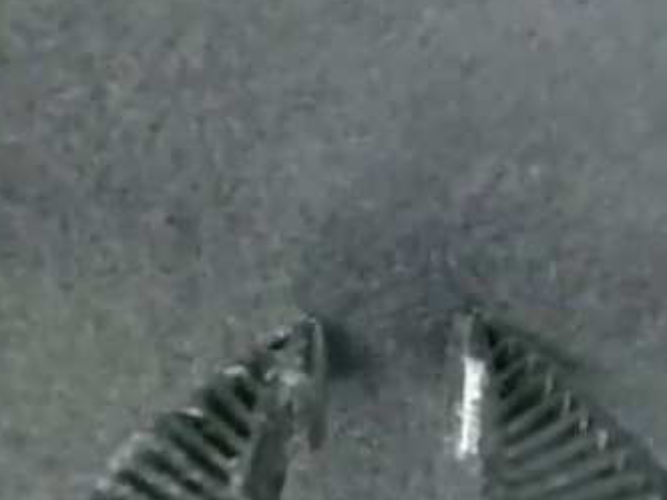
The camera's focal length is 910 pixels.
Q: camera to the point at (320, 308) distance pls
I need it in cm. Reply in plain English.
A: Roughly 12.0 centimeters from the viewpoint.
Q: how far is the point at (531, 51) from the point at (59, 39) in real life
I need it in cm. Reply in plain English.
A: Around 5.6 centimeters, point to point.
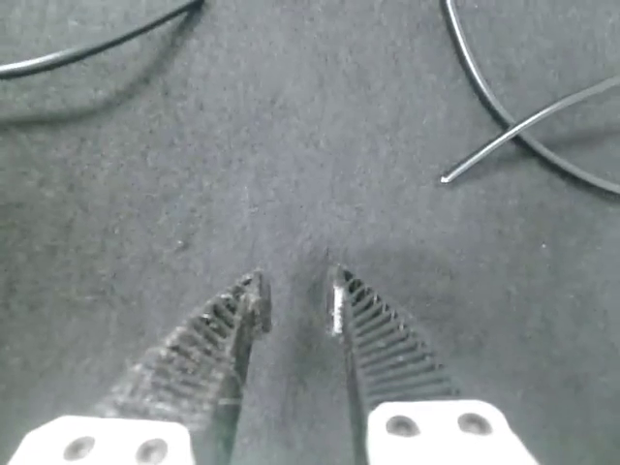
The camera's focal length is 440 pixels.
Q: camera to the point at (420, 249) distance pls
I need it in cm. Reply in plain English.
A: Roughly 15.0 centimeters from the viewpoint.
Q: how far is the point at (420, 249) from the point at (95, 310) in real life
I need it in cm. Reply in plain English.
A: Around 10.9 centimeters, point to point.
